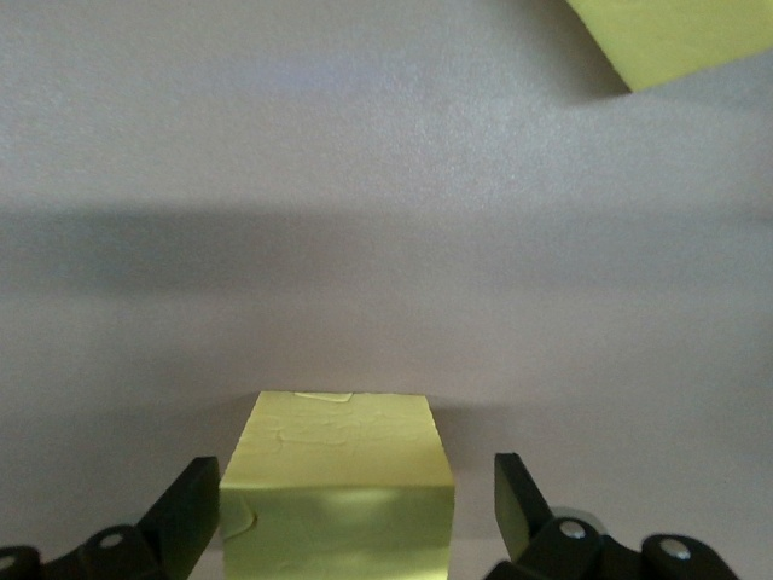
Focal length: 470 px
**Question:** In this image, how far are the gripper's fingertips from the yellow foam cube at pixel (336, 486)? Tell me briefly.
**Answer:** Right now, the yellow foam cube at pixel (336, 486) is 4.0 cm from the gripper tips.

